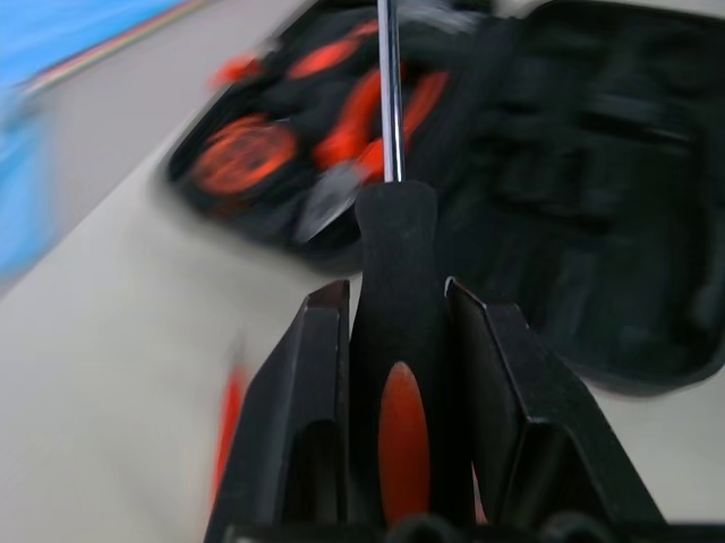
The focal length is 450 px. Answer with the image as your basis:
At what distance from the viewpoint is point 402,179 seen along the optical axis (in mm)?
114

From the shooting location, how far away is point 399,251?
9.0cm

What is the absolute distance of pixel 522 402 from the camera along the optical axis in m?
0.058

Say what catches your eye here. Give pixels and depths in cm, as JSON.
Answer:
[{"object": "orange-and-black screwdriver", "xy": [391, 250], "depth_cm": 9.1}]

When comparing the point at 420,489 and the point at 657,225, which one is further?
the point at 657,225

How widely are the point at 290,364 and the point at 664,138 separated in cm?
27.7

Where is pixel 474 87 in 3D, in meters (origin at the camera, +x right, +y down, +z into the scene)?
(0.070, -0.115, 0.279)

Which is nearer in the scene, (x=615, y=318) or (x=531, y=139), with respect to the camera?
(x=615, y=318)

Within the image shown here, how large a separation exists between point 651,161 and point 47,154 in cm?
39.3

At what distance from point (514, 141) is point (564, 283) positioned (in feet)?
0.302

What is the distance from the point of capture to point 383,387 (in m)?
0.075

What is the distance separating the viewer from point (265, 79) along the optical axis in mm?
305

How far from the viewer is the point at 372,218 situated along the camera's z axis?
0.099m

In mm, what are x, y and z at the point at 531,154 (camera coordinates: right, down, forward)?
(95, -66, 251)

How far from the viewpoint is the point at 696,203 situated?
0.228m

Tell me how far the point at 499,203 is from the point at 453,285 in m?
0.159

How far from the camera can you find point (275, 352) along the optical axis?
0.071 m

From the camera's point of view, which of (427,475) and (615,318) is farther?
(615,318)
